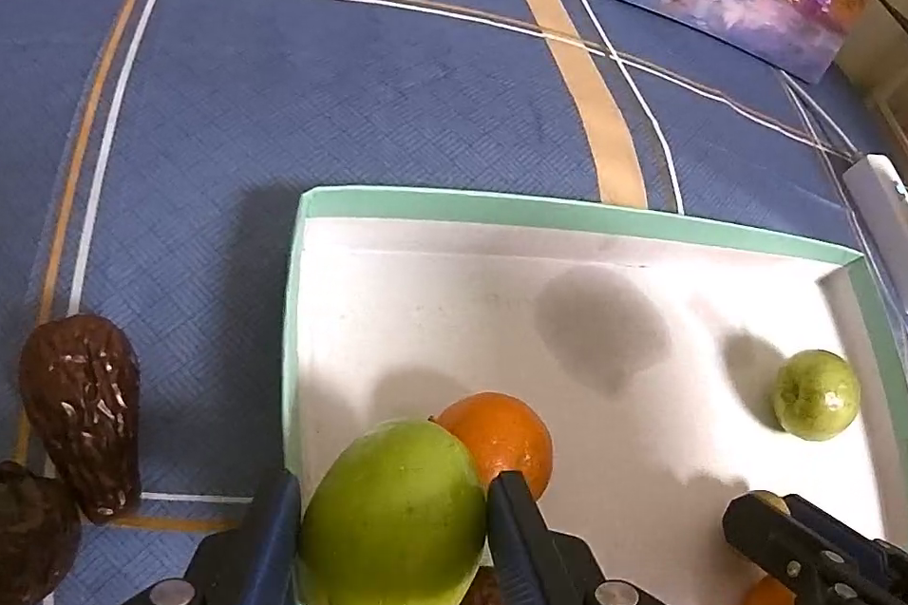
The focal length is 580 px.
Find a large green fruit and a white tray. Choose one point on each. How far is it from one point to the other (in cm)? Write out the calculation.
Large green fruit: at (395, 521), depth ~ 10.6 cm
White tray: at (649, 332), depth ~ 20.9 cm
Offset in the image plane ~ 10.6 cm
Depth offset = 20.9 - 10.6 = 10.3 cm
Total distance = sqrt(offset in the image plane**2 + depth offset**2) = sqrt(10.6**2 + 10.3**2) = 14.8 cm
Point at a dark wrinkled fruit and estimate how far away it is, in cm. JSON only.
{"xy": [79, 371], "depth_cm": 13.1}
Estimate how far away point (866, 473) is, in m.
0.21
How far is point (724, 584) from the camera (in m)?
0.17
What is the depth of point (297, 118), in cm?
20.8
